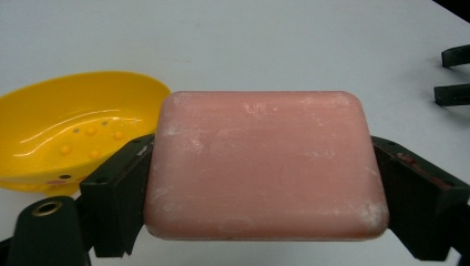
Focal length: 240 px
Q: Pushing the yellow bowl @ x=73, y=115 leftward: does that bring it nearer the image centre?
A: No
Q: Which way should the camera pan to bring the yellow bowl @ x=73, y=115 to the centre of the view, right or left?
A: Left
